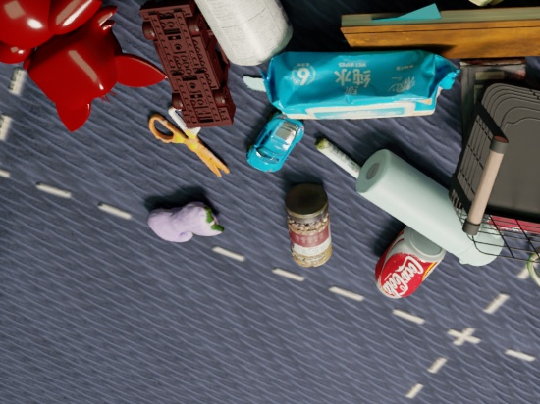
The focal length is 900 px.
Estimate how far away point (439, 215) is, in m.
1.107
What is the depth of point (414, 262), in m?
1.175
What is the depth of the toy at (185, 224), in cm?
121.3
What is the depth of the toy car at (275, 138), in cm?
110.8
